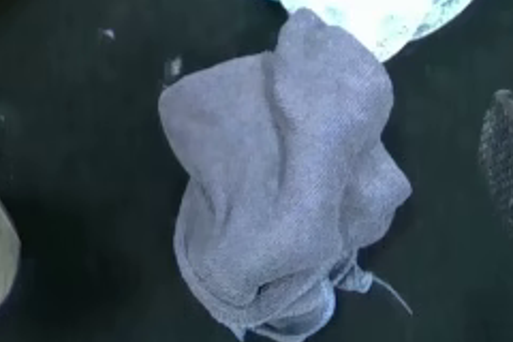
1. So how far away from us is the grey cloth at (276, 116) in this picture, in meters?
0.269
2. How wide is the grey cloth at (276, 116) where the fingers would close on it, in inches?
3.4
